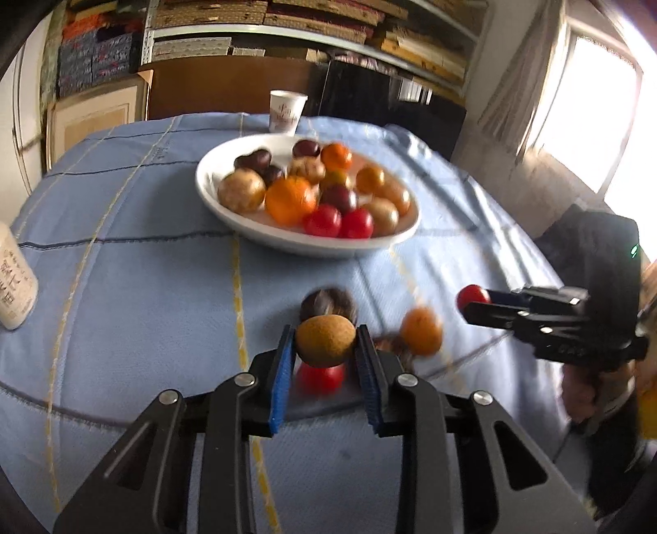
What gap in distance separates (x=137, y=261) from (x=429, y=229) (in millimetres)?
340

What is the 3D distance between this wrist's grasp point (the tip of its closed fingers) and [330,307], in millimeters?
41

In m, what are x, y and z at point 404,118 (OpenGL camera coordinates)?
(0.454, 0.872, -1.208)

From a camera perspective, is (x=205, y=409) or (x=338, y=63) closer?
(x=205, y=409)

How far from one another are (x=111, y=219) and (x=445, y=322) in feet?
1.177

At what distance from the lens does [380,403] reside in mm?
72

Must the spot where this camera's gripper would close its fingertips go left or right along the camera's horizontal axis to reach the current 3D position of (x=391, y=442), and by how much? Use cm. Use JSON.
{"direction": "right", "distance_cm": 4.3}

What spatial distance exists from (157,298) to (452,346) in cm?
24.7

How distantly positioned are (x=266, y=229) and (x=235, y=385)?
0.419 feet

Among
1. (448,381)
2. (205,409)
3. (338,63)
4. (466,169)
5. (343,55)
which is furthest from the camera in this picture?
(466,169)

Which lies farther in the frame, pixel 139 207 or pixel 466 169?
pixel 466 169

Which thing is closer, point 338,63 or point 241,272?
point 241,272

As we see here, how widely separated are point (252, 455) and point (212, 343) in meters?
0.078

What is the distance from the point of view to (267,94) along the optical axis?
1001 mm

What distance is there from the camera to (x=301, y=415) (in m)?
0.135

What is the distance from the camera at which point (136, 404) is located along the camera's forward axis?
107 mm

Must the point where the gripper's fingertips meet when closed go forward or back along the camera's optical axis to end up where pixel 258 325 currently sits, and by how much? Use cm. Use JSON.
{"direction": "forward", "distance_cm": 4.0}

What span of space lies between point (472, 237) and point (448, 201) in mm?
89

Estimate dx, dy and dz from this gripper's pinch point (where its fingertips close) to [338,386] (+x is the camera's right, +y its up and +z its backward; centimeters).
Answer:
(0.9, -3.6, -1.4)

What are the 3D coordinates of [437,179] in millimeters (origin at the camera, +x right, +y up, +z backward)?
(217, 176, -432)

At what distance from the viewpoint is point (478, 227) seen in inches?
13.52

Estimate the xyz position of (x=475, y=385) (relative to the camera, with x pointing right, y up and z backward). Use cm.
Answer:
(12.8, -9.8, -17.1)

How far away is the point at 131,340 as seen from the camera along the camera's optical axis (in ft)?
0.436

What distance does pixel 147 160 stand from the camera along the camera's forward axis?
0.286m

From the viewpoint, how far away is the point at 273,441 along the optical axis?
0.394 ft

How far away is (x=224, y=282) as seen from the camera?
0.187 metres

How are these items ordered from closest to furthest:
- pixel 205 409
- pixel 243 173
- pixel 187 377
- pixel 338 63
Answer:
pixel 205 409 → pixel 187 377 → pixel 243 173 → pixel 338 63
